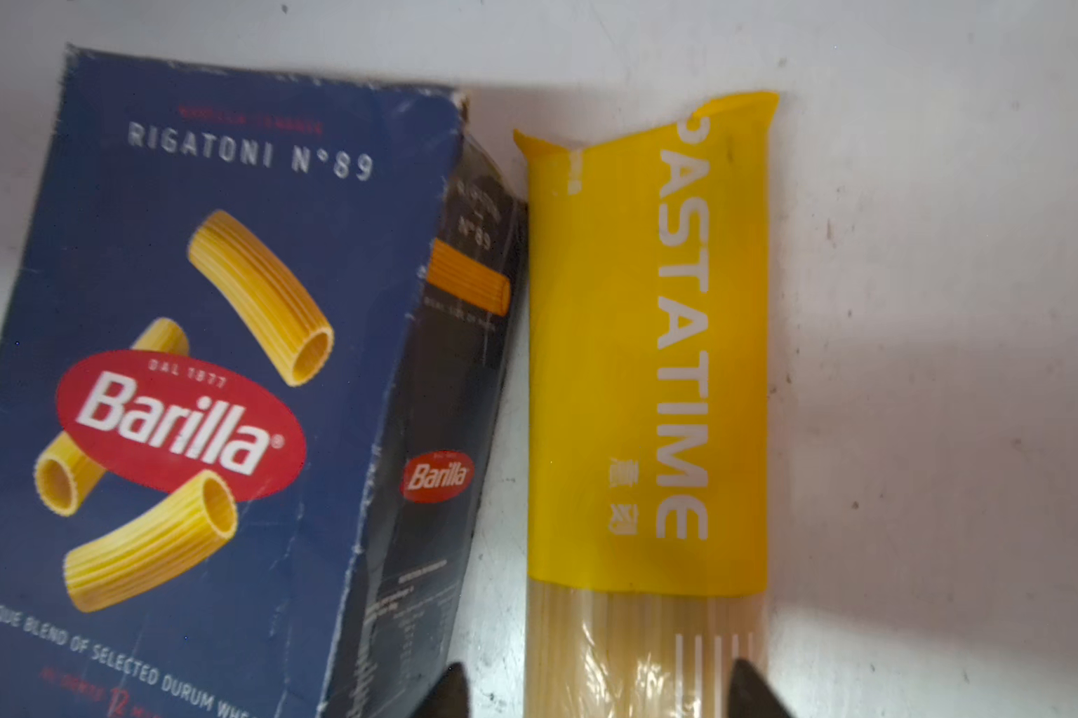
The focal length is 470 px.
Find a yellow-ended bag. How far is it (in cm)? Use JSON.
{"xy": [647, 439], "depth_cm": 14.7}
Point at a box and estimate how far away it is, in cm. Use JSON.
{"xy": [231, 447], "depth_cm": 13.1}
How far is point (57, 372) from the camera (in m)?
0.144
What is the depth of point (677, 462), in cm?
14.5
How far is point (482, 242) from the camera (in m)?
0.156
